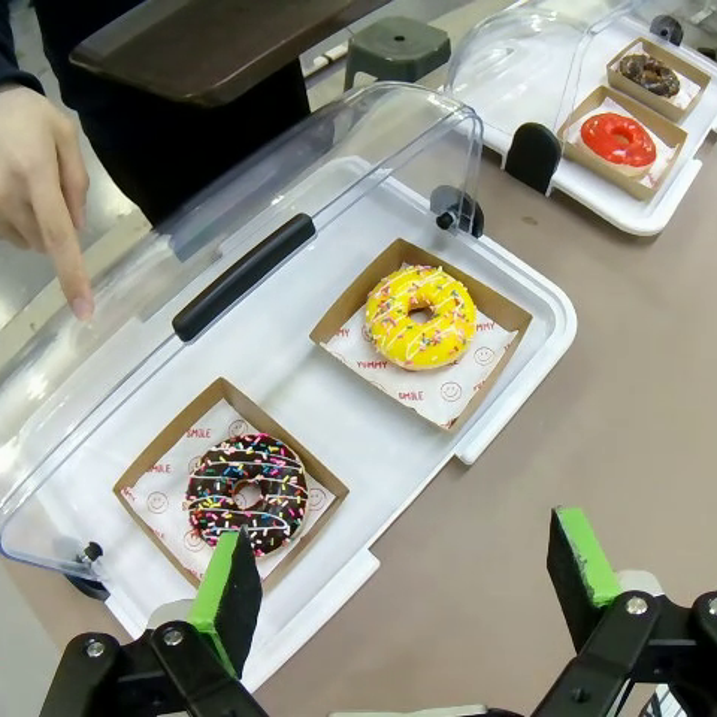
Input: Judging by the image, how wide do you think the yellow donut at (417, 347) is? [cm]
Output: 9.1 centimeters
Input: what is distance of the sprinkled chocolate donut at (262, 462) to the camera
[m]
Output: 0.384 meters
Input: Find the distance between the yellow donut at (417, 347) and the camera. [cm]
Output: 43.6 centimeters
